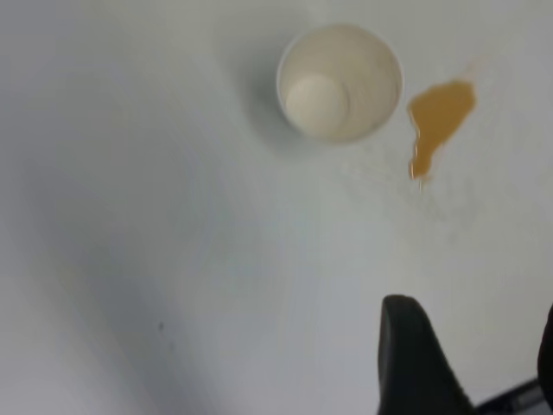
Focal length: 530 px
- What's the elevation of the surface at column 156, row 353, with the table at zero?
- Approximately 0.0 centimeters
